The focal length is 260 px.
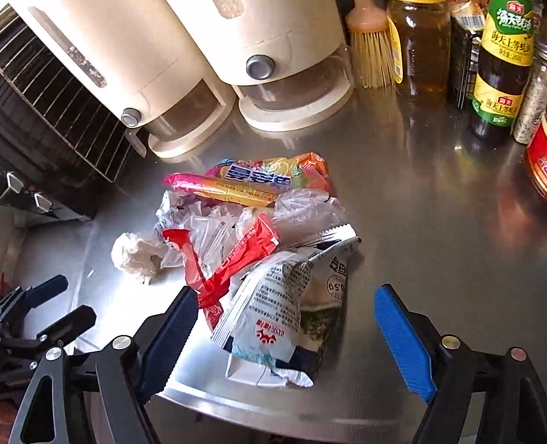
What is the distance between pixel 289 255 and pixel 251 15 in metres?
0.19

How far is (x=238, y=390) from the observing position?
182 mm

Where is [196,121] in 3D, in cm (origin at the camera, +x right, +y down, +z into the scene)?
(-10.8, -13.9, 33.5)

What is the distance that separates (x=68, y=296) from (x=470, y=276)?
1.691ft

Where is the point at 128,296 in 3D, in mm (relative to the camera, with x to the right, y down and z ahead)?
(-172, 88, 269)

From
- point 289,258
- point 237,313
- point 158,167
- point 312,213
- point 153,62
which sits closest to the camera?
point 237,313

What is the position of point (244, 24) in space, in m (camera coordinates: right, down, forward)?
(-0.026, -0.162, 0.172)

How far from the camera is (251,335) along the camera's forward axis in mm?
130

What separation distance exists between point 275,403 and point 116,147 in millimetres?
449

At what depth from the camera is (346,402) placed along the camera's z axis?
15.1 cm

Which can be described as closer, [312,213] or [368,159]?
[312,213]

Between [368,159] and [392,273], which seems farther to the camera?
[368,159]

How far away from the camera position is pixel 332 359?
170 mm

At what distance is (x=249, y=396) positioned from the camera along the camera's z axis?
0.580 feet

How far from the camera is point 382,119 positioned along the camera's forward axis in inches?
9.94

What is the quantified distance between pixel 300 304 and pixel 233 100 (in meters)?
0.31

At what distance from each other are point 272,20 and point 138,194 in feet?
0.96

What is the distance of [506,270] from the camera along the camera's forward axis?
143 mm

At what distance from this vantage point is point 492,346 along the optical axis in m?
0.12

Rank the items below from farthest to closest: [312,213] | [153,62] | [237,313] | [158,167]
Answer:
[158,167] → [153,62] → [312,213] → [237,313]

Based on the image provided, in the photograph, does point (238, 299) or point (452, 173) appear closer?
point (238, 299)

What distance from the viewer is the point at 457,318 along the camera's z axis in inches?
5.81

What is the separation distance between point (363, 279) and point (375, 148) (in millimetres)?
131
